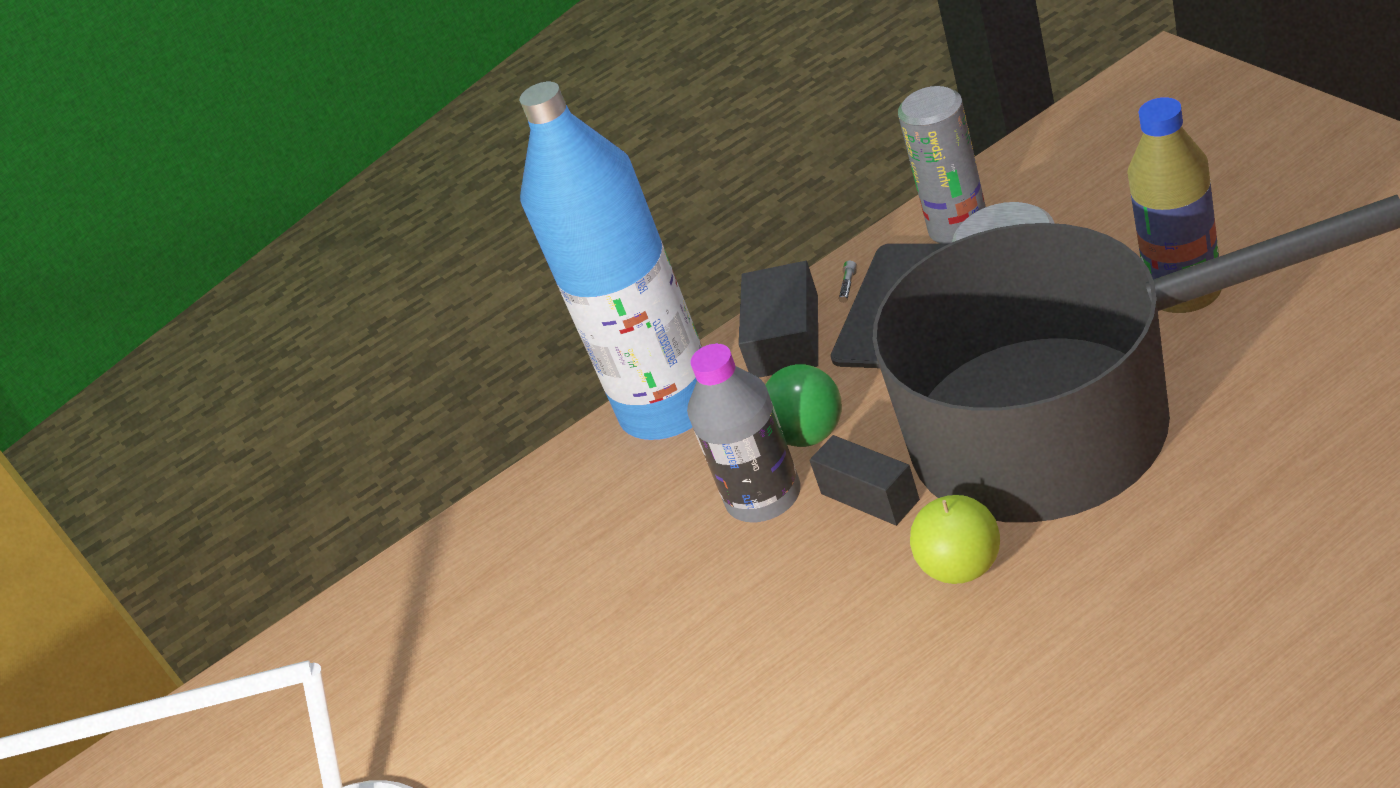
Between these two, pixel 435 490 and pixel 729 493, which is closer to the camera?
pixel 729 493

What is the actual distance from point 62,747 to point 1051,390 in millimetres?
1747

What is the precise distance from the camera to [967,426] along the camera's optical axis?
1144 mm

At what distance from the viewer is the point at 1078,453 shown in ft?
3.779

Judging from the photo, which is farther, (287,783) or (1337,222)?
(287,783)

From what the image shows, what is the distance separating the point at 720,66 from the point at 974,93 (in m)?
0.839

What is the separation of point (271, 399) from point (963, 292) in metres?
2.180

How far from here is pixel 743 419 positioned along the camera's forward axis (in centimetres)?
121.1

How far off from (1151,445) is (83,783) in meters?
0.835

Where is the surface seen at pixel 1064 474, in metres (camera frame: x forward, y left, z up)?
(1.162, -0.252, -0.056)

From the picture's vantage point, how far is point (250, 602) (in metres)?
2.805

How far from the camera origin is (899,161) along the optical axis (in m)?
3.192

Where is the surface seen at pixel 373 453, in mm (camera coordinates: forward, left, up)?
(3004, 583, -106)

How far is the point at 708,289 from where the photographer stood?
3072 mm

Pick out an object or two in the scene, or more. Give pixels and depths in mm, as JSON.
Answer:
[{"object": "box", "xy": [865, 479], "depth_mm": 1220}, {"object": "ball", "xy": [805, 404], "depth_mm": 1277}]

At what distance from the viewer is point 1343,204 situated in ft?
4.417

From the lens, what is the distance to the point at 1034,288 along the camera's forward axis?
4.249ft
